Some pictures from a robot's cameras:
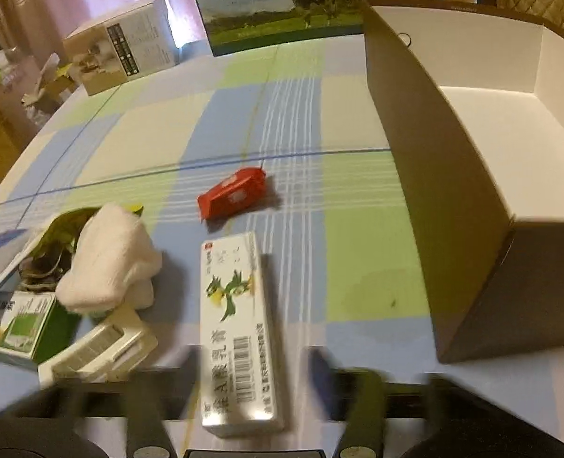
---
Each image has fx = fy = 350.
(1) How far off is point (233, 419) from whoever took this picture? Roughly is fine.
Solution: roughly 6 inches
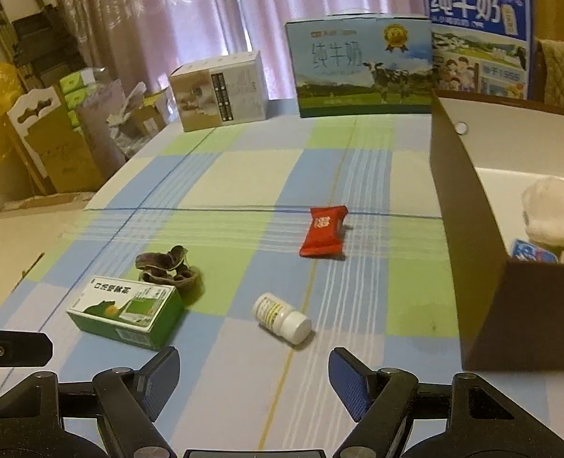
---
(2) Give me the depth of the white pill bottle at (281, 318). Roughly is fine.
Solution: roughly 11 inches
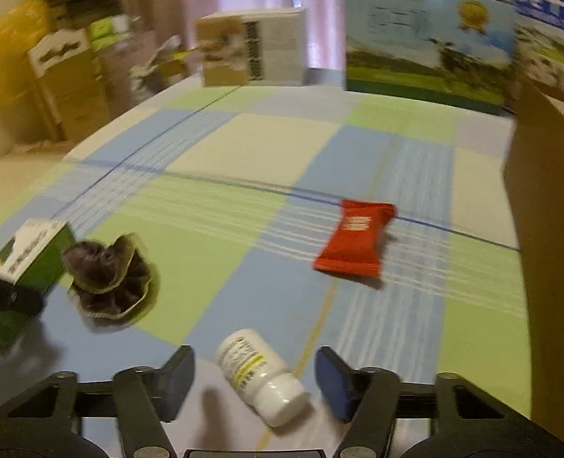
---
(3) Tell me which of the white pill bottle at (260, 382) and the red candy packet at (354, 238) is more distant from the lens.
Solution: the red candy packet
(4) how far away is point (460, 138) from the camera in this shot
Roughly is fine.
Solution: roughly 16 inches
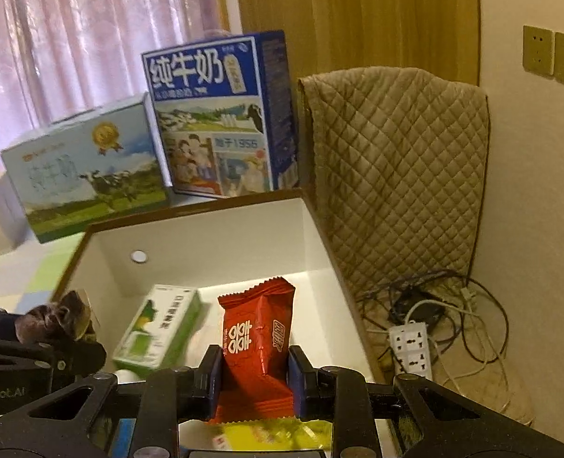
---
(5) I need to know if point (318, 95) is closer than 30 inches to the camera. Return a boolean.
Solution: true
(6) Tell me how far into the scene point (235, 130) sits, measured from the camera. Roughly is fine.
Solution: roughly 21 inches
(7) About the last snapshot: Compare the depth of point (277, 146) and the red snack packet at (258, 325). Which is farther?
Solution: point (277, 146)
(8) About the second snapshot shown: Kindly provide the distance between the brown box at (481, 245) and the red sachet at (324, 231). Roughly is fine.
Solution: roughly 7 inches
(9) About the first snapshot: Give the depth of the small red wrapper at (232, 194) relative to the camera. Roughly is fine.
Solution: roughly 11 inches
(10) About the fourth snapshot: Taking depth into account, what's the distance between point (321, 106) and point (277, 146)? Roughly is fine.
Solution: roughly 5 inches
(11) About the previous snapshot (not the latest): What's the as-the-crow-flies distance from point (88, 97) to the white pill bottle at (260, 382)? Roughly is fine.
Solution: roughly 48 inches
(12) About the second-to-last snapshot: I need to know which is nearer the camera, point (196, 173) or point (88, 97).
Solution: point (196, 173)
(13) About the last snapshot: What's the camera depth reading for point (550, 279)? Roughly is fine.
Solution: roughly 21 inches
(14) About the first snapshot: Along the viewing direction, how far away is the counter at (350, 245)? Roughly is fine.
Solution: roughly 10 inches
